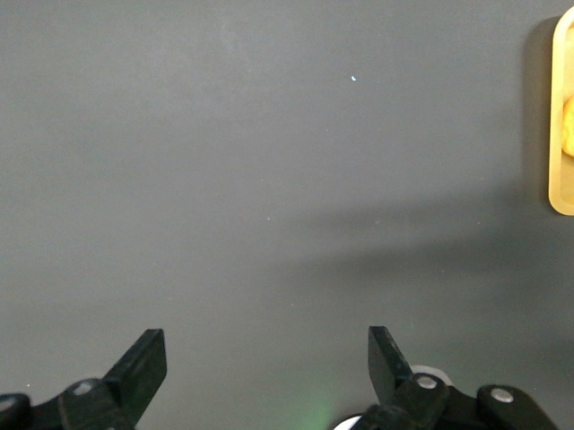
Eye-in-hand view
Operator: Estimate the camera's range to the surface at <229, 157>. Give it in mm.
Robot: 494 millimeters or so.
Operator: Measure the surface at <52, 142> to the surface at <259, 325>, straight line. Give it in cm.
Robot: Estimated: 41.3 centimeters.
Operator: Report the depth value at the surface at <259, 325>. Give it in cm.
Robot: Depth: 56.5 centimeters.
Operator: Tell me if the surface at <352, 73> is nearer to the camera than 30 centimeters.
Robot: no
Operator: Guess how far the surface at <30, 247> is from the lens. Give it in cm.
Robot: Somewhere near 54.0 centimeters.
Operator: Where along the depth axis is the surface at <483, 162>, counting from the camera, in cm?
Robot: Roughly 48.5 centimeters.
